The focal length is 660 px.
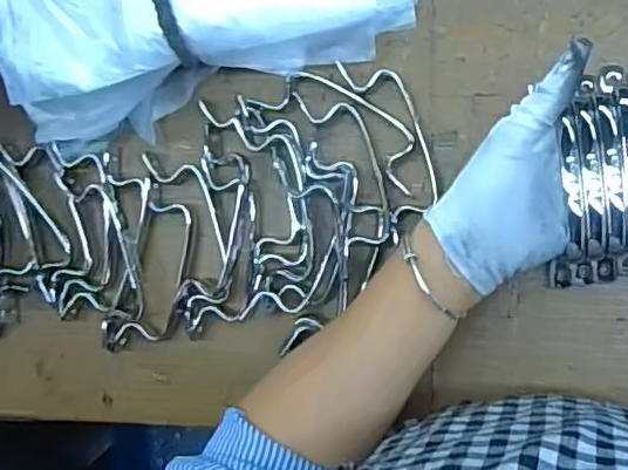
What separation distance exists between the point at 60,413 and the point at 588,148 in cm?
42.3

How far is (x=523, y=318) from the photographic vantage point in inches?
16.27

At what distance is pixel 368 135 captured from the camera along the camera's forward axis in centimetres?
44.1

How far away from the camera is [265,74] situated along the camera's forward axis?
0.470 metres

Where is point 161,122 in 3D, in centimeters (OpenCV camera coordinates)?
(-10.2, -7.8, 47.9)

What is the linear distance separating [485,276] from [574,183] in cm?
7.6

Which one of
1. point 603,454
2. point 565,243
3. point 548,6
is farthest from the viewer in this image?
point 548,6

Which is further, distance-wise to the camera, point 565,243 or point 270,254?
point 270,254

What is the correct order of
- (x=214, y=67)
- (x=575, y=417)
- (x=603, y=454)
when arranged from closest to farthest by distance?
(x=603, y=454) < (x=575, y=417) < (x=214, y=67)

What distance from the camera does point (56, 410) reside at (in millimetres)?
526

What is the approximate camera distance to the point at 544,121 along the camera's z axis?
13.66 inches

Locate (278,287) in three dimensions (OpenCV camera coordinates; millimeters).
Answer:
(-22, 36, 458)

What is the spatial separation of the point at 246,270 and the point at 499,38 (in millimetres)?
231

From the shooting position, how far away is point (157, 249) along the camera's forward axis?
499 millimetres

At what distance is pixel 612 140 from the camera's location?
1.188 feet

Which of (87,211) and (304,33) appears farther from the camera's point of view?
(87,211)

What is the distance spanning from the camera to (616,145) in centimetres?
36.1

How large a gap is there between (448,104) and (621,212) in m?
0.134

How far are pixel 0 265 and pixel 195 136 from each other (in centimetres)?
17.4

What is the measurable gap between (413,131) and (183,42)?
15.6 centimetres

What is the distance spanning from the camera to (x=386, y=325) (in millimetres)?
379

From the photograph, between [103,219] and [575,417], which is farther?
[103,219]

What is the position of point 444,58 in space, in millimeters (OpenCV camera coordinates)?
(88, -118, 432)
